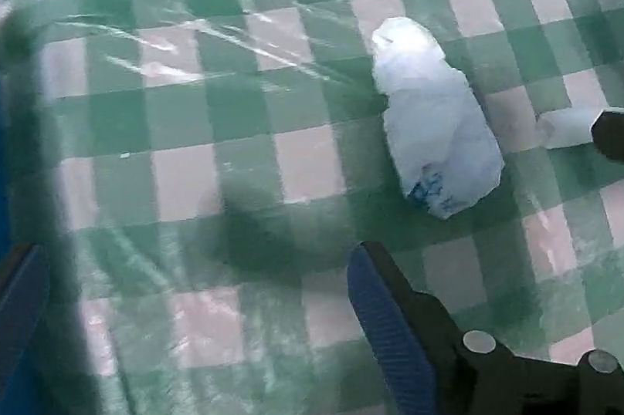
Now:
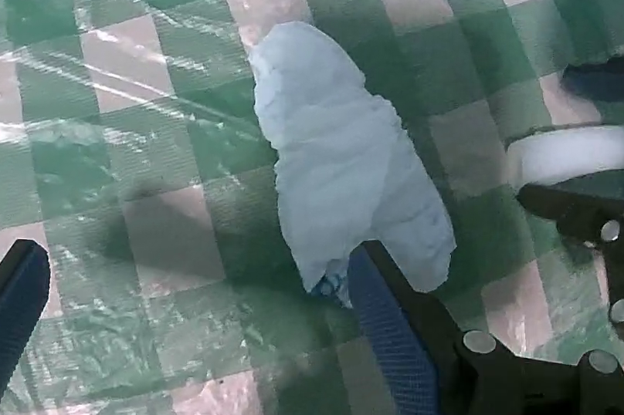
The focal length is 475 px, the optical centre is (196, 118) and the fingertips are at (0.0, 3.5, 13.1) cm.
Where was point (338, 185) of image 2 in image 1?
[432, 113]
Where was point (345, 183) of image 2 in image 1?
[437, 113]
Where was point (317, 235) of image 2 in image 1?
[416, 148]
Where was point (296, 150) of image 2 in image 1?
[404, 94]
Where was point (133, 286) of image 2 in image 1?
[279, 194]
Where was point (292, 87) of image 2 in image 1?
[401, 55]
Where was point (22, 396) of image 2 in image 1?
[181, 279]
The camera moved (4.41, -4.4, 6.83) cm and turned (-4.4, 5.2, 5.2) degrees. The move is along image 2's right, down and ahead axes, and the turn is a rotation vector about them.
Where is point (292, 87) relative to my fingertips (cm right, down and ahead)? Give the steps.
Match in image 1: (401, 55)
Lens distortion: too large to triangulate
Depth by eye ≈ 13.9 cm
Right of the camera = (x - centre x) * depth / focal length = (292 - 196) * 13.9 / 475 = 2.8 cm
Down from the camera = (y - centre y) * depth / focal length = (87 - 118) * 13.9 / 475 = -0.9 cm
From the fingertips = (right, down, depth) - fingertips = (2.8, -0.9, 13.9) - (0.0, 3.5, 13.1) = (2.8, -4.4, 0.8) cm
Is that point where the fingertips would close? no
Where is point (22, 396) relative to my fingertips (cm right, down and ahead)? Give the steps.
Match in image 1: (181, 279)
Lens distortion: too large to triangulate
Depth by eye ≈ 14.6 cm
Right of the camera ≈ -6.5 cm
Down from the camera ≈ 10.3 cm
From the fingertips = (right, down, depth) - fingertips = (-6.5, 10.3, 14.6) - (0.0, 3.5, 13.1) = (-6.5, 6.8, 1.5) cm
Is that point where the fingertips would close? no
